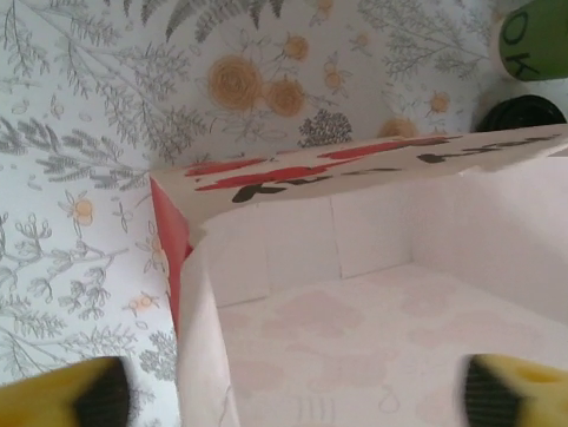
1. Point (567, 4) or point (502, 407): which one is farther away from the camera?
point (567, 4)
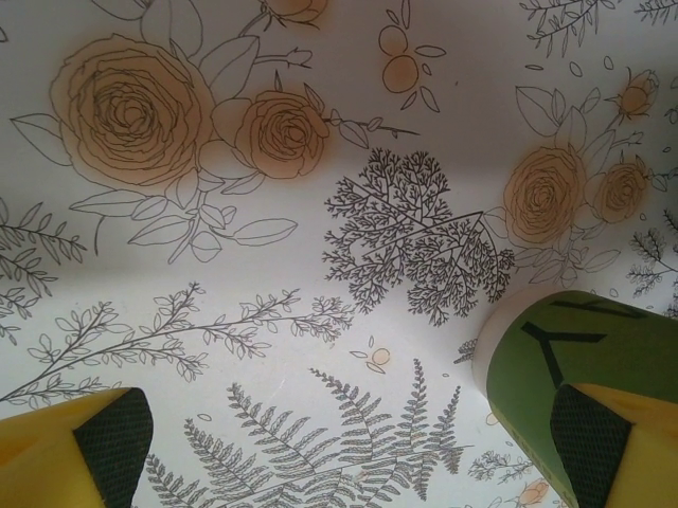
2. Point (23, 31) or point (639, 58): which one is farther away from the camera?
point (639, 58)
